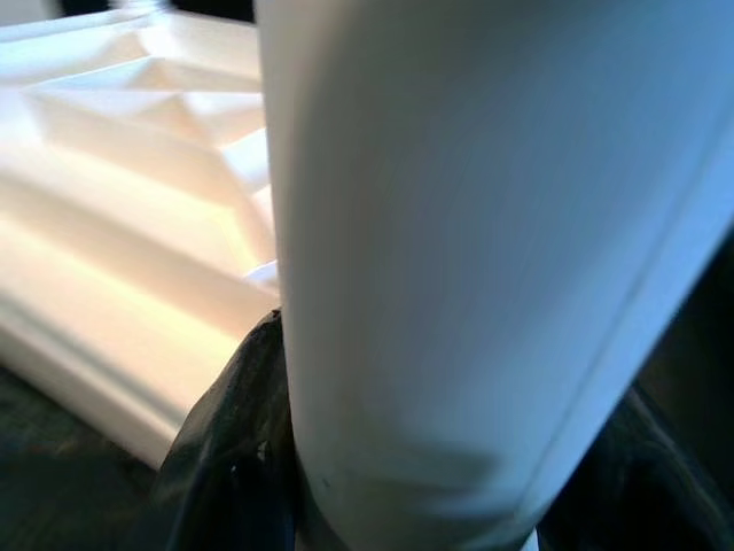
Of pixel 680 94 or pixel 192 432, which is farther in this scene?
pixel 192 432

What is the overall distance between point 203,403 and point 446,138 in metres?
0.050

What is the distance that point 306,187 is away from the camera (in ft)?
0.171

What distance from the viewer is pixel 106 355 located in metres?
0.124

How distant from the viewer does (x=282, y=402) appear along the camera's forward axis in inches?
2.48

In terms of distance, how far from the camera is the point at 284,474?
6.1 centimetres

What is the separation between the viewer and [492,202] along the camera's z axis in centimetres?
4.4

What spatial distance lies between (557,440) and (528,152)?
0.034 metres

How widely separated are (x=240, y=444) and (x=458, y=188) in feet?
0.134

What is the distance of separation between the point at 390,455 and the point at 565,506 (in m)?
0.026

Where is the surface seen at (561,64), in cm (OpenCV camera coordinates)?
(1.6, -1.7, 3.9)

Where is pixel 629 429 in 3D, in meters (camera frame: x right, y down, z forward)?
(0.033, 0.020, 0.058)

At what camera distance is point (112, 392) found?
4.70 inches

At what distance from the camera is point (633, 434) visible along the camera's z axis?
0.058 meters

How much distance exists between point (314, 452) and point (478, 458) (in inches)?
0.82

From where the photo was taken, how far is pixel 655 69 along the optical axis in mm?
39

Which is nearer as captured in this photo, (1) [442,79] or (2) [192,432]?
(1) [442,79]

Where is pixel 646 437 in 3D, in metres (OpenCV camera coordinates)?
(0.035, 0.021, 0.058)

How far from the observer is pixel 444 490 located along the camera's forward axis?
5.4 cm
